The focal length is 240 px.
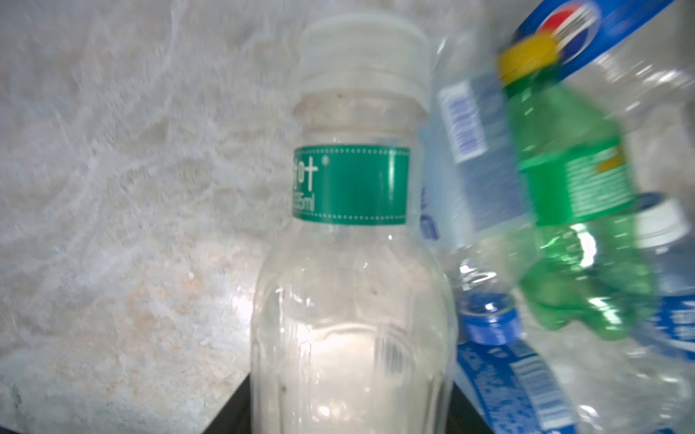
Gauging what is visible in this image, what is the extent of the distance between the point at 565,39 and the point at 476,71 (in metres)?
0.069

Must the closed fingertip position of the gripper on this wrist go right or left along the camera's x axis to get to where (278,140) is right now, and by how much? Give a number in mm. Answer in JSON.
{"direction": "left", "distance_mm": 43}

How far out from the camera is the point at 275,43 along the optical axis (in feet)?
0.536

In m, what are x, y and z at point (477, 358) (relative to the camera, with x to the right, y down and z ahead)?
(0.080, 0.075, 0.145)

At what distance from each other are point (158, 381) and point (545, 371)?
0.249 meters

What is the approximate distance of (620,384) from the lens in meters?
0.194

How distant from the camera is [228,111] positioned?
16.5 centimetres

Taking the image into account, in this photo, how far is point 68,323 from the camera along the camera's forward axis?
168 millimetres

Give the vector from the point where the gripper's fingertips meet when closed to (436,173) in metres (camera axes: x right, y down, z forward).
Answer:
(0.047, -0.073, 0.026)

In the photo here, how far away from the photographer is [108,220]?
16.5cm

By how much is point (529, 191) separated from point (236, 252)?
0.601 feet

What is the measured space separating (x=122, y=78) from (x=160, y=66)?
25 mm

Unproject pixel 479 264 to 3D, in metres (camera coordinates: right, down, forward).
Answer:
(0.069, 0.020, 0.124)

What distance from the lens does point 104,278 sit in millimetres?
168

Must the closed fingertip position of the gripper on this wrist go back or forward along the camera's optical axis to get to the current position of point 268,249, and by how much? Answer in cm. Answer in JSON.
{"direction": "forward", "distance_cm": 7.8}

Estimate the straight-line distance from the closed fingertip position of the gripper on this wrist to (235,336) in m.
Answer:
0.114

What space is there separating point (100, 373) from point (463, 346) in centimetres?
25.1

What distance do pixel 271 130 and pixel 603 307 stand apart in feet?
0.712

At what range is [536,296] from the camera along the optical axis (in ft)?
0.486

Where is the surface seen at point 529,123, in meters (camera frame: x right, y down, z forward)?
(0.102, -0.051, 0.133)

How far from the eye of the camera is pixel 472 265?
0.406ft

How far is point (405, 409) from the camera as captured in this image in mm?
64
